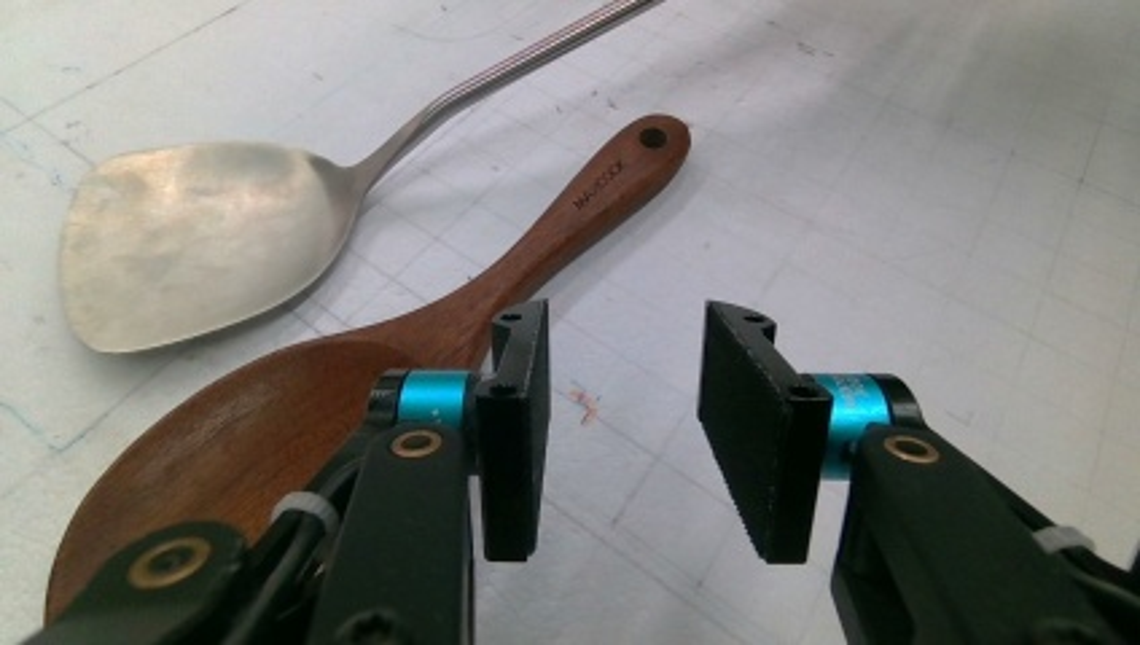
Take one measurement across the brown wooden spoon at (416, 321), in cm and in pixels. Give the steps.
Actual size ≈ 20.1 cm
Opposite edges: (45, 599), (680, 124)
Size in pixels = √((680 − 45)² + (599 − 124)²) = 793 px
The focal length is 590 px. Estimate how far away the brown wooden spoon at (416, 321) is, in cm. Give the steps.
Depth = focal length × actual size / size in pixels = 590 × 20.1 / 793 = 15.0 cm
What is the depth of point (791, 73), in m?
0.237
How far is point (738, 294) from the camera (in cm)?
18.0
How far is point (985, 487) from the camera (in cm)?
6.3
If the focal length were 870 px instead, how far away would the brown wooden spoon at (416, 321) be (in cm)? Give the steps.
Depth = focal length × actual size / size in pixels = 870 × 20.1 / 793 = 22.1 cm
